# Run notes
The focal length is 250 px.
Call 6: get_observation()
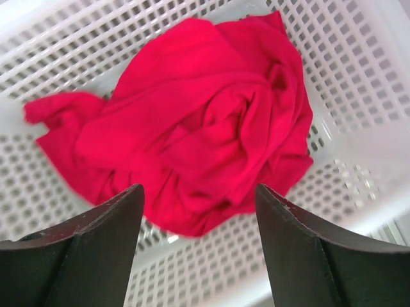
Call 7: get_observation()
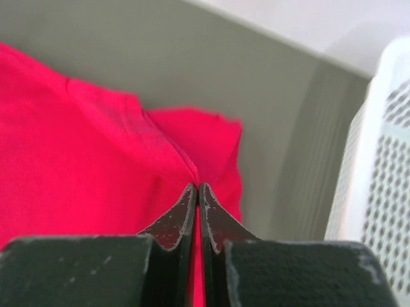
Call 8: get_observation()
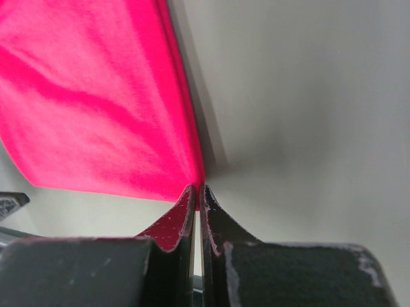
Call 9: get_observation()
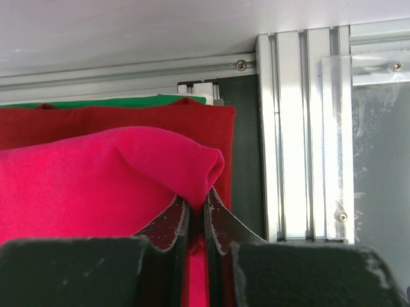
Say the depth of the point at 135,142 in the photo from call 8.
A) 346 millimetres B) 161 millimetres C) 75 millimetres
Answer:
B) 161 millimetres
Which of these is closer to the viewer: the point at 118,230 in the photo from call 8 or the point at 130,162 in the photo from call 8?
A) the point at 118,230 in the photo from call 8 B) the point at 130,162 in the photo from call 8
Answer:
B) the point at 130,162 in the photo from call 8
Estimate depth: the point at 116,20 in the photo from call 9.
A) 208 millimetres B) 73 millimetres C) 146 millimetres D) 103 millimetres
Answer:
A) 208 millimetres
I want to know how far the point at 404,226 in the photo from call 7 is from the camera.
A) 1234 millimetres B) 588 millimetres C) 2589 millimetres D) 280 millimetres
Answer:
D) 280 millimetres
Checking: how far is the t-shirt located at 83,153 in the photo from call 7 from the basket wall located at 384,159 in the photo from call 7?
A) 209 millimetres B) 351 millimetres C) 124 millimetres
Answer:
B) 351 millimetres
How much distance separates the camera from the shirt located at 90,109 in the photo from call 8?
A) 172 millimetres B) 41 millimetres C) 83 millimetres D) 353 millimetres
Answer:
A) 172 millimetres
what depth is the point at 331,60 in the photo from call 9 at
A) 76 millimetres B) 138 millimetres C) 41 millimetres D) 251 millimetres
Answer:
D) 251 millimetres
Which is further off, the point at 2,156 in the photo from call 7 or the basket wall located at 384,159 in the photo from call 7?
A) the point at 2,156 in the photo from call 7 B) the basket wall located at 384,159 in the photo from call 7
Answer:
B) the basket wall located at 384,159 in the photo from call 7
